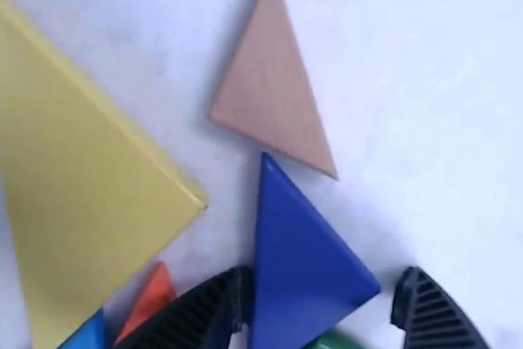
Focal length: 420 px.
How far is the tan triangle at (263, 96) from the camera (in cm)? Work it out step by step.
Actual size ≈ 2.3 cm
Edge pixels: (210, 113), (309, 83)
Size in pixels = sqrt((309 - 210)^2 + (113 - 83)^2) = 103 px
Depth = focal length * actual size / size in pixels = 420 * 2.3 / 103 = 9.4 cm
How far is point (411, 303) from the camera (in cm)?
9.9
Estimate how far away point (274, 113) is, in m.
0.093
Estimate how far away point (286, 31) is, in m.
0.087
